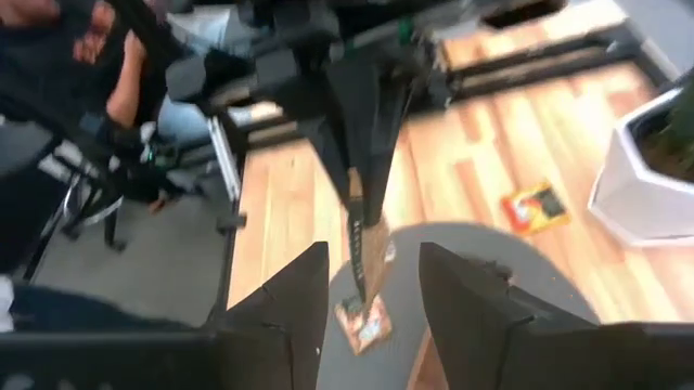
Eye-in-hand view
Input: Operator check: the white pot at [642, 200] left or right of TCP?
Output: Right.
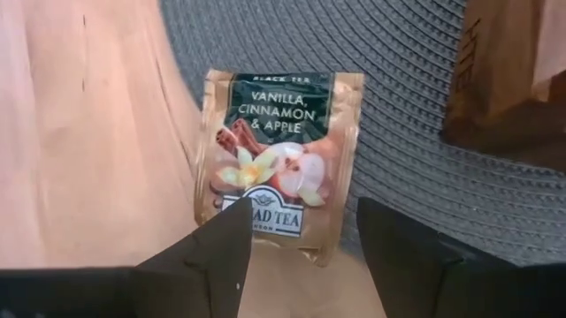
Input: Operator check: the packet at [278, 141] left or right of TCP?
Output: Left.
